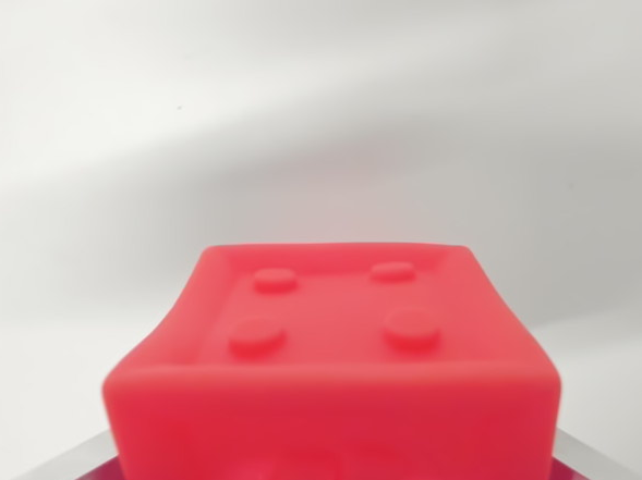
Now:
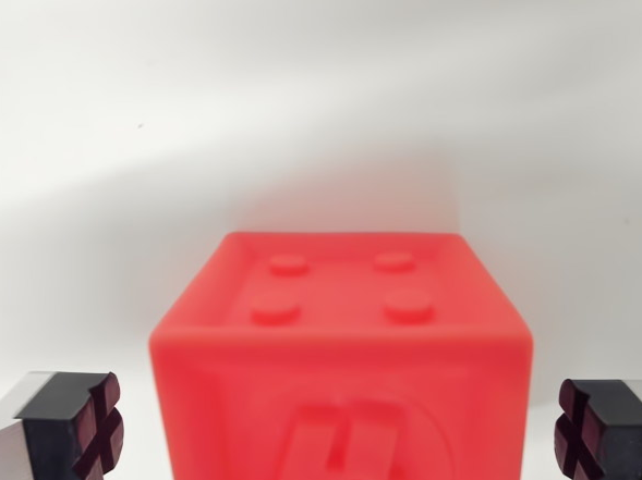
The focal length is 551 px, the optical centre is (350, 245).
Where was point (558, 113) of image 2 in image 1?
[516, 98]
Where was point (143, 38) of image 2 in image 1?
[181, 38]
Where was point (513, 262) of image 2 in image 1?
[482, 221]
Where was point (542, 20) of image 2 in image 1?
[501, 23]
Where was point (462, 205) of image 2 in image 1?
[439, 174]
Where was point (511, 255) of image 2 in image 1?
[480, 215]
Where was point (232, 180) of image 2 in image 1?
[252, 153]
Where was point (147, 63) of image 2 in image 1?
[185, 58]
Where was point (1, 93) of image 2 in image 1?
[65, 82]
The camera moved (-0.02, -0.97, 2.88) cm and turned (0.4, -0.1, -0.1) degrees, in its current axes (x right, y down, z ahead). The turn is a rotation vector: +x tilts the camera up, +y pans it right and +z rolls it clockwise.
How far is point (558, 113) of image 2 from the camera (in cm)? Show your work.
Match in image 1: (516, 98)
Lens distortion: small
Without the rotation = (516, 98) rotated by (-0.4, 0.1, 0.1) degrees = (517, 102)
Disparity in x = 517 − 558 = -41 px
Pixels from centre = 517 − 350 = 167 px
Depth = (focal length × move right − pixels from centre × move ahead) ÷ disparity = (551 × (-0.02) − 167 × 2.88) ÷ (-41) = (-11.02 − 480.96) ÷ (-41) = -491.98 ÷ (-41) = 12.0 cm
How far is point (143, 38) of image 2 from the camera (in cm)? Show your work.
Match in image 1: (181, 38)
Lens distortion: small
Without the rotation = (181, 38) rotated by (-0.4, 0.1, 0.1) degrees = (183, 42)
Disparity in x = 183 − 143 = 40 px
Pixels from centre = 183 − 350 = -167 px
Depth = (focal length × move right − pixels from centre × move ahead) ÷ disparity = (551 × (-0.02) − (-167) × 2.88) ÷ 40 = (-11.02 − (-480.96)) ÷ 40 = 469.94 ÷ 40 = 11.7 cm
